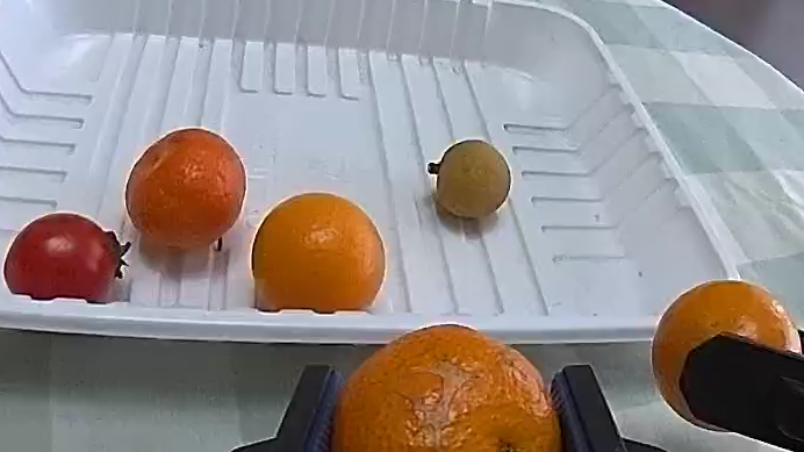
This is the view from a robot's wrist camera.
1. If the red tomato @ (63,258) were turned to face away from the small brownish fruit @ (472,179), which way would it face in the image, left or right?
Left.
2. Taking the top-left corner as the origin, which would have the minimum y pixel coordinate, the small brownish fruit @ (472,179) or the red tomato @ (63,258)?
The small brownish fruit.
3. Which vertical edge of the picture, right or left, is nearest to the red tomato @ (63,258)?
Left.
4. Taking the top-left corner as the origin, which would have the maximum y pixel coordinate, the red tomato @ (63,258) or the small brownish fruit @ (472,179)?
The red tomato.
